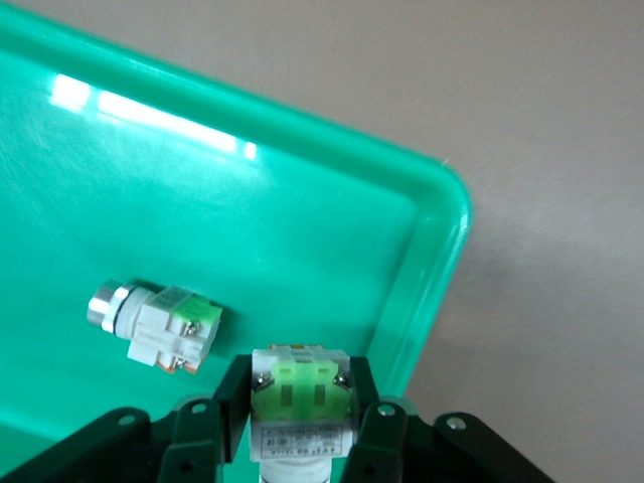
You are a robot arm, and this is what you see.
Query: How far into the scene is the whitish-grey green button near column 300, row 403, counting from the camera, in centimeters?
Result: approx. 13.6 centimeters
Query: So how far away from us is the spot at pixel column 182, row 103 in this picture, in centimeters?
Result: approx. 19.9 centimeters
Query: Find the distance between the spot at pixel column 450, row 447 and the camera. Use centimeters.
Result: approx. 10.2 centimeters
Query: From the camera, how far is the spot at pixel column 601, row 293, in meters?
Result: approx. 0.230 meters
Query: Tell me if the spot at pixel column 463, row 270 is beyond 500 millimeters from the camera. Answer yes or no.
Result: no
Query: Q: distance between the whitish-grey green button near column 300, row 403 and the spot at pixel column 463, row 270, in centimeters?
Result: approx. 13.3 centimeters
